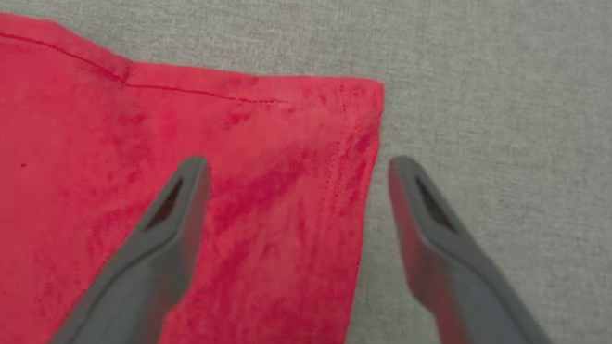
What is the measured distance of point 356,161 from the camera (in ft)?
0.615

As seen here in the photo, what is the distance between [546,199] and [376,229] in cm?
7.5

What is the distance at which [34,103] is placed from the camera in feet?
0.594

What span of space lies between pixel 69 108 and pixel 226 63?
0.068m

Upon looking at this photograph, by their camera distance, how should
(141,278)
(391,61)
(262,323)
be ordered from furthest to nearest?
(391,61), (262,323), (141,278)

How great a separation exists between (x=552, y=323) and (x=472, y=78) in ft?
0.353

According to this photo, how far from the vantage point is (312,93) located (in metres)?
0.192

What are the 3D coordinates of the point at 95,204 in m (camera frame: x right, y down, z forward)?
(-0.081, 0.012, 0.173)

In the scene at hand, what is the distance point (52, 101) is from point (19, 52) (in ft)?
0.092

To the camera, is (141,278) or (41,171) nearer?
(141,278)

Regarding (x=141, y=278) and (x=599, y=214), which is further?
(x=599, y=214)

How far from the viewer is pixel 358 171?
0.613 feet

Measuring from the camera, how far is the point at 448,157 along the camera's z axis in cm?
19.6

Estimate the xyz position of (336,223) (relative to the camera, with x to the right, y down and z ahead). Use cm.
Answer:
(1.2, 2.0, 18.2)

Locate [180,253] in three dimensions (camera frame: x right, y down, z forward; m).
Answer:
(-0.023, 0.015, 0.085)

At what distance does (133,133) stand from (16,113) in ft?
0.164

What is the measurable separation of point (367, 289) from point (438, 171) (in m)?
0.058

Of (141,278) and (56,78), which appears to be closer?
(141,278)

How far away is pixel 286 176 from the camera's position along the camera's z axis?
18.1cm

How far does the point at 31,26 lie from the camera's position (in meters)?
0.183

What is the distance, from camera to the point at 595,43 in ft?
0.732

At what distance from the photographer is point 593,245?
190 mm

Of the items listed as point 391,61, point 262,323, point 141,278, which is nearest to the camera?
point 141,278
